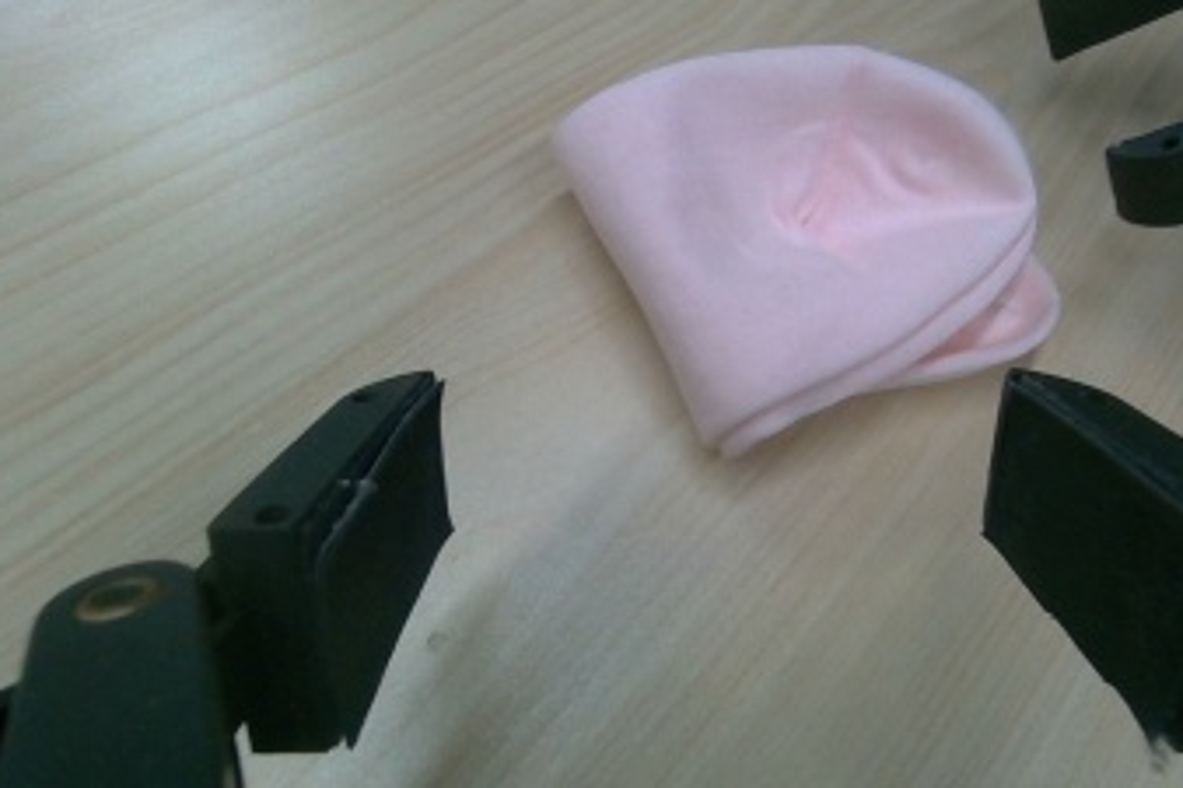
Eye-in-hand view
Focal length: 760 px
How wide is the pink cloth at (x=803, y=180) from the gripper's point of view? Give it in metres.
0.090 metres
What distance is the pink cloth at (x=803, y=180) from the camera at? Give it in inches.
6.9 inches
